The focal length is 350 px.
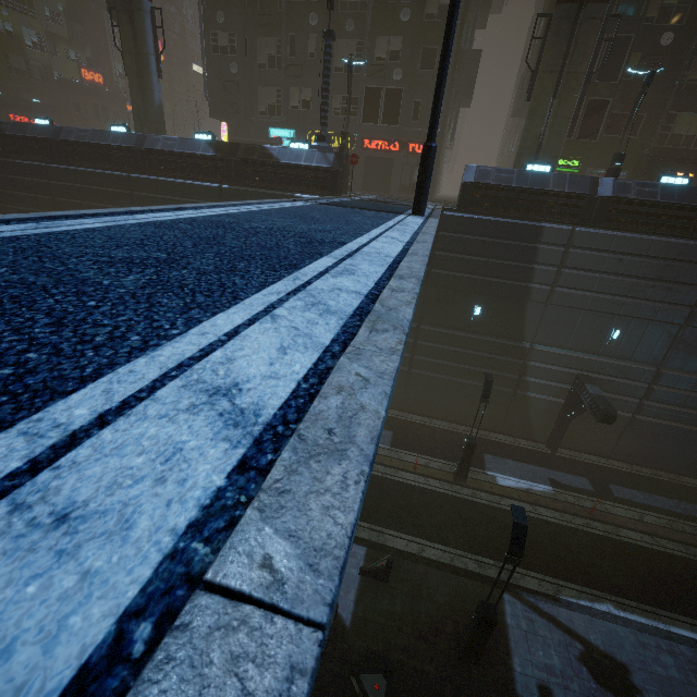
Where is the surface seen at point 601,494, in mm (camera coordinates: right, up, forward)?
(12658, -7323, 17422)

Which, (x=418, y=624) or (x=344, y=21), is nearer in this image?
(x=418, y=624)

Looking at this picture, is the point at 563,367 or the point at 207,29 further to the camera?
the point at 207,29

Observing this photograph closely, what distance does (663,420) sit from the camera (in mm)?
18359

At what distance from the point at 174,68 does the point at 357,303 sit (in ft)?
263

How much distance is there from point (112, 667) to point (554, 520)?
63.7ft

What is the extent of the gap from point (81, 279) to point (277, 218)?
469 cm

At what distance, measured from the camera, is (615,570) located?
13.9m

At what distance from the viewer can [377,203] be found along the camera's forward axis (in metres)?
14.9

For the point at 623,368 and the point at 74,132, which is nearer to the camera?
the point at 623,368

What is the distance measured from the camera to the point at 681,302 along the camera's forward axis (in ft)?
52.3

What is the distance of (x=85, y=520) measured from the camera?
33.4 inches

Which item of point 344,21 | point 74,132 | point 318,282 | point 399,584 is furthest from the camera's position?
point 344,21

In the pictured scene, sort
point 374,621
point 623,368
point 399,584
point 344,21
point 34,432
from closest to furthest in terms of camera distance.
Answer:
point 34,432 → point 374,621 → point 399,584 → point 623,368 → point 344,21

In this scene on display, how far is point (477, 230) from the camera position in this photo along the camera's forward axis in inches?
663

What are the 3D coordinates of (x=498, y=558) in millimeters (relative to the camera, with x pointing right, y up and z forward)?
(5955, -8337, 13859)

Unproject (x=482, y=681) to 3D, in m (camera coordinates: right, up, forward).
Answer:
(3.98, -9.85, 10.31)

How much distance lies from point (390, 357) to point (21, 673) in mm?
1479

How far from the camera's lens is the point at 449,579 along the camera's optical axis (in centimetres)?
1290

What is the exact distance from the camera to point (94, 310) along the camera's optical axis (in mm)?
1963

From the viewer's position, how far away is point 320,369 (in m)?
1.67

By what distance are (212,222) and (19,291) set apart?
3604mm

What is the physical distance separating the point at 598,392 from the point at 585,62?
1581cm
